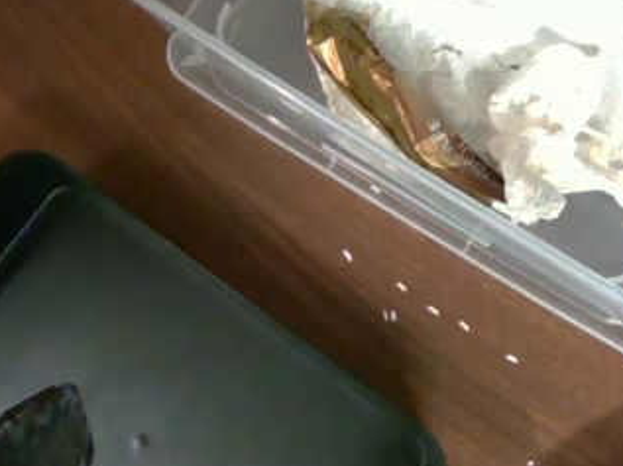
Edge to edge, the brown wrapper near (346, 54) spans 2.5 cm.
